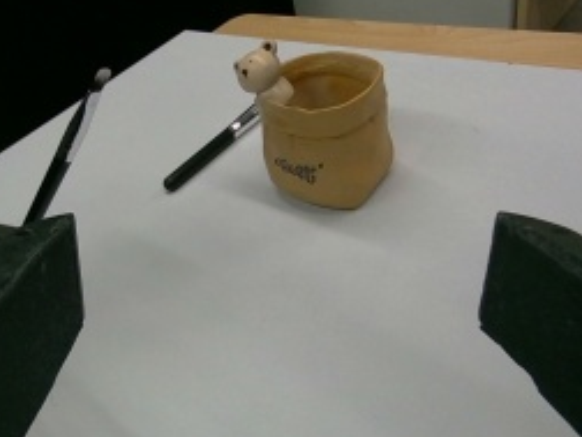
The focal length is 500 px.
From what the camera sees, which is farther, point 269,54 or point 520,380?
point 269,54

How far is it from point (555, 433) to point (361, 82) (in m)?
0.214

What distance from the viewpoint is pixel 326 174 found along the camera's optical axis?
30.8 cm

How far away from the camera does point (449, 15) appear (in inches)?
58.78

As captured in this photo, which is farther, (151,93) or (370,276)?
(151,93)

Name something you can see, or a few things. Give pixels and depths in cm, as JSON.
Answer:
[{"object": "cup", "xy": [326, 128], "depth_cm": 28.5}]

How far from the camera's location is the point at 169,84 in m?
0.535

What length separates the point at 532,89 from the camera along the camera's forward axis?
15.09 inches

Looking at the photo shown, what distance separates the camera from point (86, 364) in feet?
0.916

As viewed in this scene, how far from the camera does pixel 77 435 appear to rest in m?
0.247

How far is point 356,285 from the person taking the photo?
0.284 metres

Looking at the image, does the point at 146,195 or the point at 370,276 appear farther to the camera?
the point at 146,195

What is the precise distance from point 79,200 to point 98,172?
0.125 feet

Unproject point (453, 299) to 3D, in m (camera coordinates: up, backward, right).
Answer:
(-0.041, -0.266, 0.082)

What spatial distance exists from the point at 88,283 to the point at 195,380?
11.8 cm

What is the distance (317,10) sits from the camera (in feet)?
5.501

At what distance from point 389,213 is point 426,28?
30.0 cm

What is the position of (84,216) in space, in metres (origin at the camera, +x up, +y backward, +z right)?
(0.002, -0.387, -0.166)
